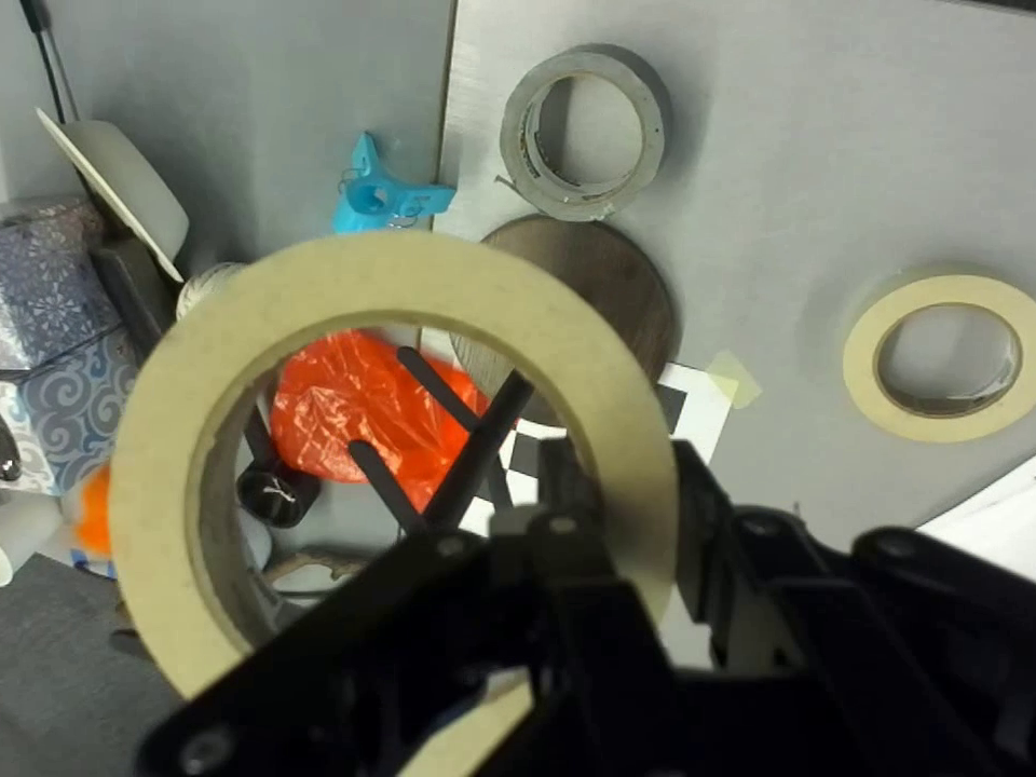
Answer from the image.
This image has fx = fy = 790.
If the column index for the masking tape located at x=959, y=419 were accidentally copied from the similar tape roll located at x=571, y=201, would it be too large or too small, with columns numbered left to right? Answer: too small
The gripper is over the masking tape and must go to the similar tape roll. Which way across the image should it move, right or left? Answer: left
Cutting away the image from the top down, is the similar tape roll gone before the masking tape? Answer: yes
